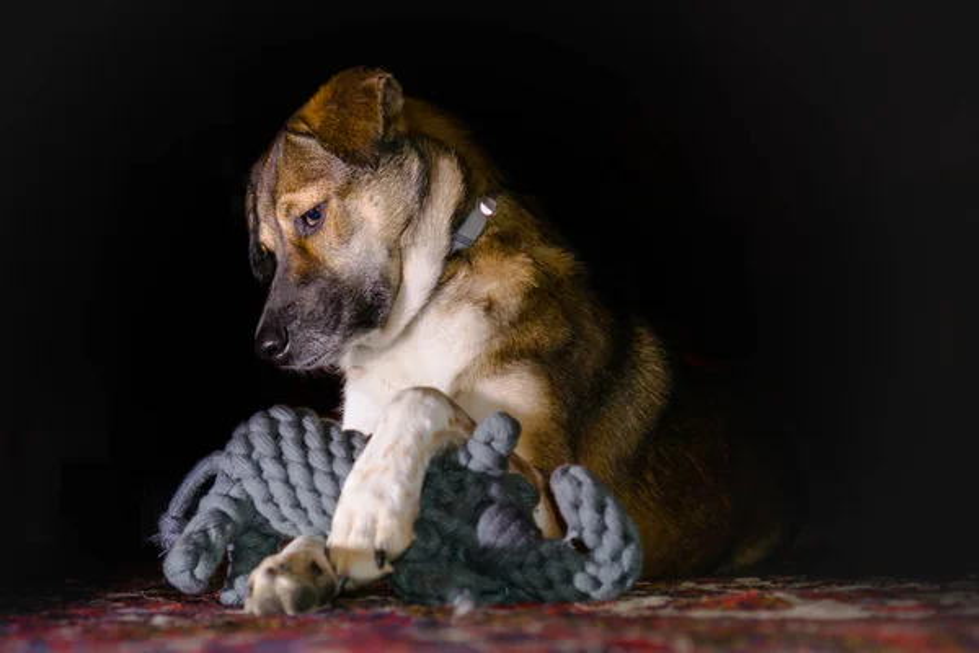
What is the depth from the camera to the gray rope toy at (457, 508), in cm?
132.4
